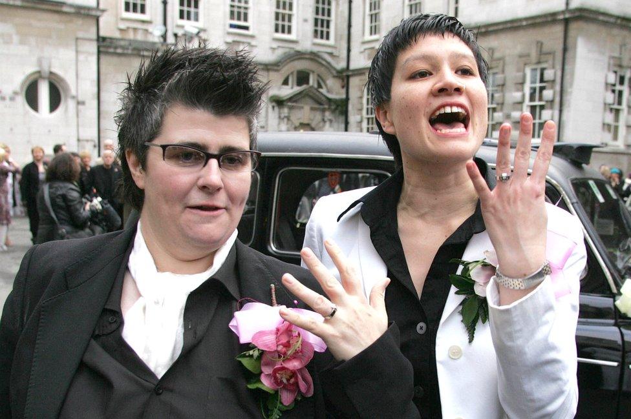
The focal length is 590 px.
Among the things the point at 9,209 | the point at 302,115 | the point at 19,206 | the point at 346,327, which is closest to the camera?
the point at 346,327

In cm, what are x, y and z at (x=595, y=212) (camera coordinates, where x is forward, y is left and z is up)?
(357, -170, -2)

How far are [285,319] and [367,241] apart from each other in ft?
2.37

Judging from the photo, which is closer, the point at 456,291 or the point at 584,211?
the point at 456,291

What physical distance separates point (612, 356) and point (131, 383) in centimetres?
248

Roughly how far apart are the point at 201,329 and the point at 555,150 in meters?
3.04

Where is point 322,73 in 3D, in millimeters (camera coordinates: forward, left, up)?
(26938, -341, 6258)

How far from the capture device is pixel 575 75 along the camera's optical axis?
61.0ft

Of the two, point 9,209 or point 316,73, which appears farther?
point 316,73

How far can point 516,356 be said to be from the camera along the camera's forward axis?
60.5 inches

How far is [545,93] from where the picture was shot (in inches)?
755

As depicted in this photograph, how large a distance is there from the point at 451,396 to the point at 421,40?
46.8 inches

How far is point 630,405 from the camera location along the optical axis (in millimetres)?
2941

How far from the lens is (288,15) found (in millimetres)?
26734

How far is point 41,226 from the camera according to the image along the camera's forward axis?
732cm

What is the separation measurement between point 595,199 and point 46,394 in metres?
3.24

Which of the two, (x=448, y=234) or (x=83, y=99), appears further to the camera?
(x=83, y=99)

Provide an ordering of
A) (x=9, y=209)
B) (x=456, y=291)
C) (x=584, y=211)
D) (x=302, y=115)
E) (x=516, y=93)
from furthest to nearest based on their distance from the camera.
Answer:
(x=302, y=115) > (x=516, y=93) > (x=9, y=209) > (x=584, y=211) > (x=456, y=291)

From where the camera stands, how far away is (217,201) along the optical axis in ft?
5.56

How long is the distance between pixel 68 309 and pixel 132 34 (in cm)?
2303

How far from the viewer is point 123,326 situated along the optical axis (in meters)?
1.69

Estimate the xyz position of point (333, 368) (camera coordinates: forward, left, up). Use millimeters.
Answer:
(1480, -46, -401)

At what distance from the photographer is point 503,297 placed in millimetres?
1570
